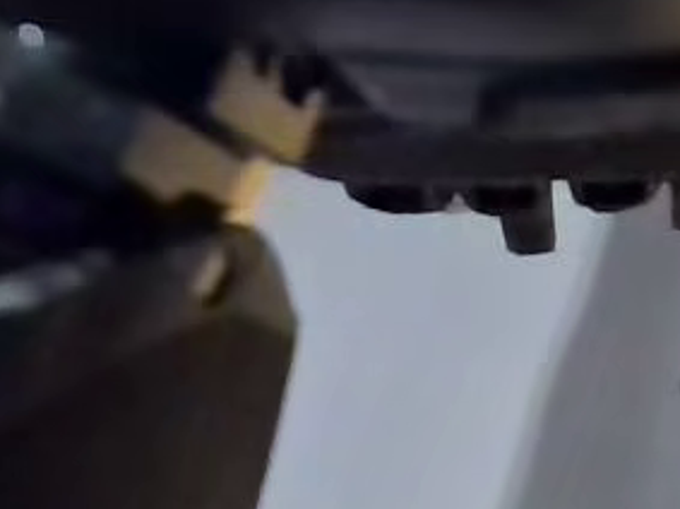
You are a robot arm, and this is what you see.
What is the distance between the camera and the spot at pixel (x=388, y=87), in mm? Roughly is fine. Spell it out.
sixty-three millimetres

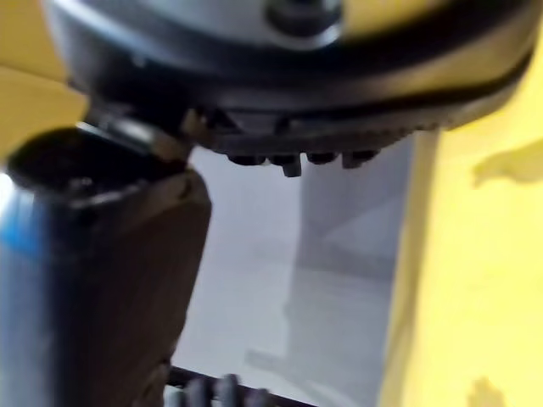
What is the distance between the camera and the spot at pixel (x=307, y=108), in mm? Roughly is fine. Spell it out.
ninety millimetres

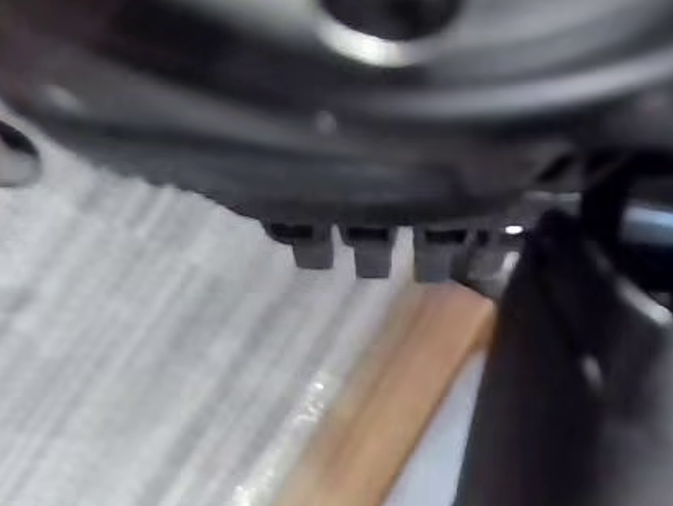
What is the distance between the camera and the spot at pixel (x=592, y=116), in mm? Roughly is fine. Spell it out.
forty-six millimetres

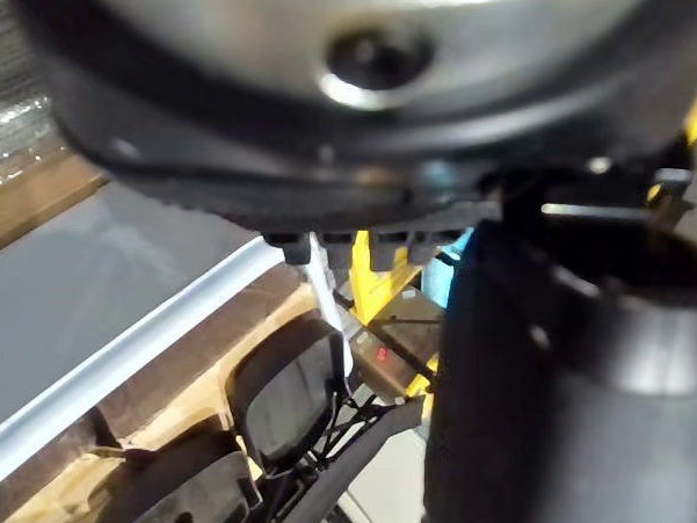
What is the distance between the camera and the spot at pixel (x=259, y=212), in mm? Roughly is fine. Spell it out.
seventy-one millimetres

